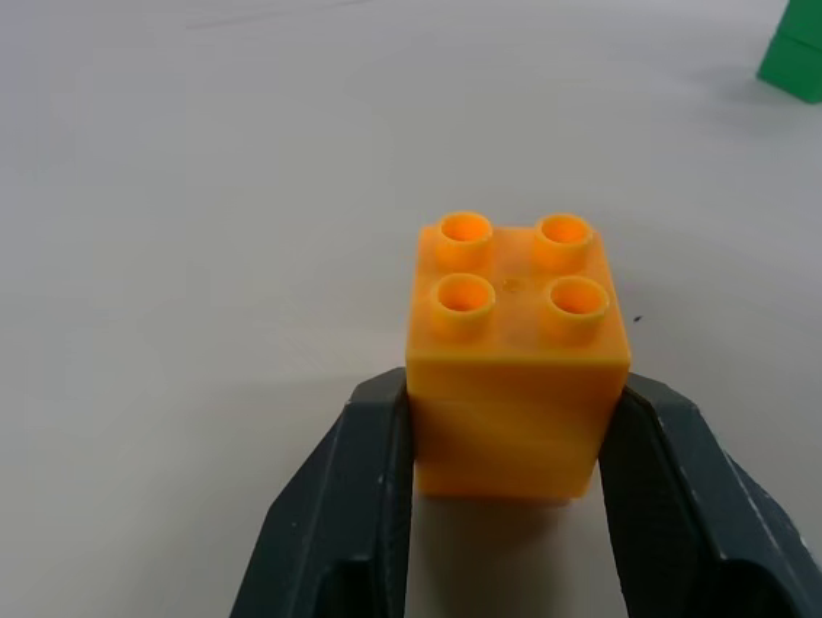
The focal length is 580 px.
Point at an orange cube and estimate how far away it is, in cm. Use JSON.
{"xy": [517, 351], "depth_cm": 8.0}
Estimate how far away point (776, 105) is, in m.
0.238
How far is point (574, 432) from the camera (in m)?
0.090
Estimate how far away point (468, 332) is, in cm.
8.1
